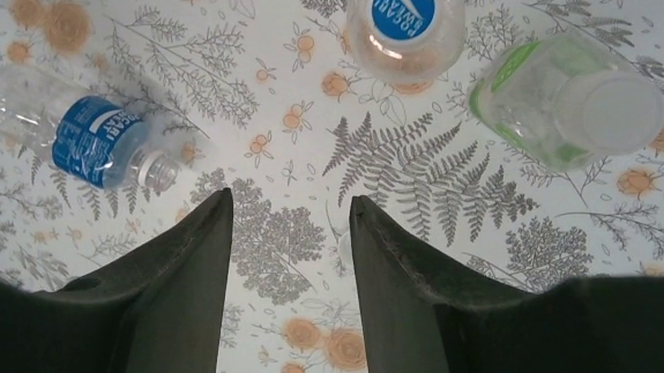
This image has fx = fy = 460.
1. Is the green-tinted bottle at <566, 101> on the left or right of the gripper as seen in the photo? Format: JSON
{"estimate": "right"}
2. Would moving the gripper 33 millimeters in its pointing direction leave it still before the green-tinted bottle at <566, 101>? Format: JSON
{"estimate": true}
